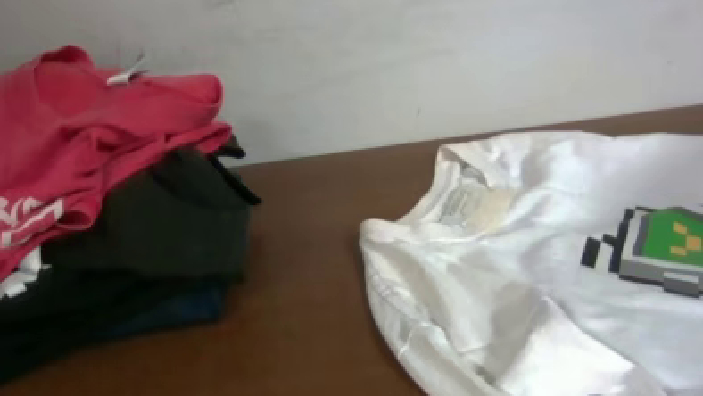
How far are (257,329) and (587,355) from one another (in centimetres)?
20.0

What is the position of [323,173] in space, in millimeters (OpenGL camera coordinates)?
(-30, 24, -593)

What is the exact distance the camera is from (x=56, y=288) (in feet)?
1.140

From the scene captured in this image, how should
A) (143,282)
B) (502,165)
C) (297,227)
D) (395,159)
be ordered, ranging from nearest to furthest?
(143,282)
(297,227)
(502,165)
(395,159)

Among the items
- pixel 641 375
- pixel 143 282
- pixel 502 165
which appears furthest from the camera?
pixel 502 165

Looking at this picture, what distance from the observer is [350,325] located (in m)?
0.380

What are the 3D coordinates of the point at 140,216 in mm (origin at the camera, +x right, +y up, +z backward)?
(-137, -12, -363)

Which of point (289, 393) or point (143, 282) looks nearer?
point (289, 393)

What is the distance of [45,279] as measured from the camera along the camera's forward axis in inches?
13.66

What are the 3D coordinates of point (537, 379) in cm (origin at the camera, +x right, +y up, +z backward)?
(9.7, -9.5, -30.9)

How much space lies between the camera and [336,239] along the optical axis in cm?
47.7

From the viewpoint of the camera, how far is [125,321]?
0.372 metres

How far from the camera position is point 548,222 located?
0.462 metres

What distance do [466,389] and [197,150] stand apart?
0.781 ft

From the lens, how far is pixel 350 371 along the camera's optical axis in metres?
0.342

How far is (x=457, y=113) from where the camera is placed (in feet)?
2.088

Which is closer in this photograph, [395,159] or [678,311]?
[678,311]

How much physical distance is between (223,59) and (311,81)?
0.298ft

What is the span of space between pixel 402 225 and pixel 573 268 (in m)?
0.124

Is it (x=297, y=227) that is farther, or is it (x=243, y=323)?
(x=297, y=227)

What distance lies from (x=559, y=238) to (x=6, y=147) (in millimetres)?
401

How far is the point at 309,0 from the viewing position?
0.566 meters

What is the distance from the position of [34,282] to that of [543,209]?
14.76 inches
